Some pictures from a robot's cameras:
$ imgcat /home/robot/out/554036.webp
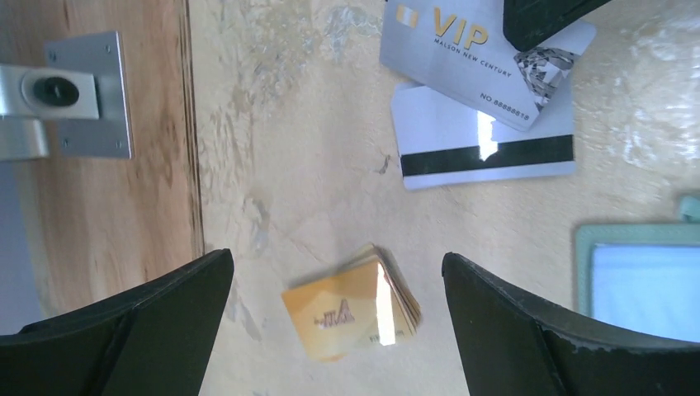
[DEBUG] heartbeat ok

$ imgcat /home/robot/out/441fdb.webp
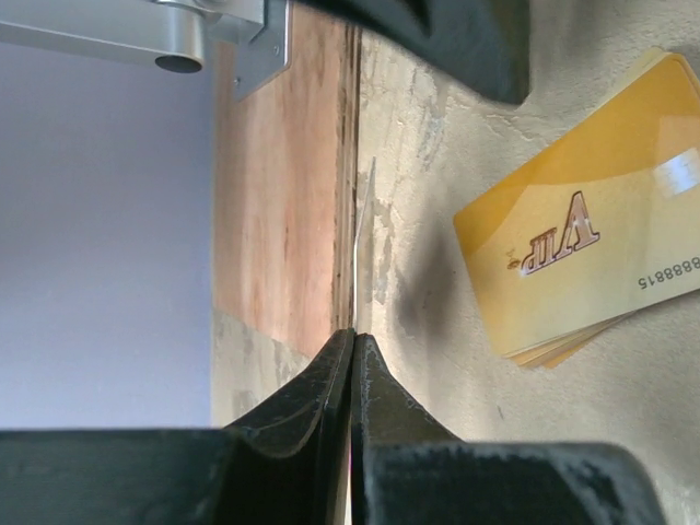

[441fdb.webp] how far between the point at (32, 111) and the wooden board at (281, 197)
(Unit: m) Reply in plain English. Roughly 0.270 m.
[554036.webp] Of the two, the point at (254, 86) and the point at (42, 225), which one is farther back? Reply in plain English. My answer is the point at (42, 225).
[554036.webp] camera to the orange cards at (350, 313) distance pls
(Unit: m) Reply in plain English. Depth: 0.238 m.
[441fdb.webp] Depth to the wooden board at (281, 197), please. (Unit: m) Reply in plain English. It's roughly 0.301 m from the lens.
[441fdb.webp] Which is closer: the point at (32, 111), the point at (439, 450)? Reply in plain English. The point at (439, 450), it seems.
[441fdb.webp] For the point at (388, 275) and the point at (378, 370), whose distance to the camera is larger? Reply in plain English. That would be the point at (388, 275).
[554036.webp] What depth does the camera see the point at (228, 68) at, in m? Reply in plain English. Looks like 0.255 m.
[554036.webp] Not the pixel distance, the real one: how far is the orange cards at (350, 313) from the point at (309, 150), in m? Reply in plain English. 0.114 m
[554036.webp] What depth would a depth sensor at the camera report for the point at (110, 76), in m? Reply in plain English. It's about 0.283 m away.
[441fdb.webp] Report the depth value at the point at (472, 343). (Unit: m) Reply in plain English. I'd estimate 0.178 m.
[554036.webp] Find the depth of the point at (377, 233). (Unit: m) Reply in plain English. The depth is 0.231 m.
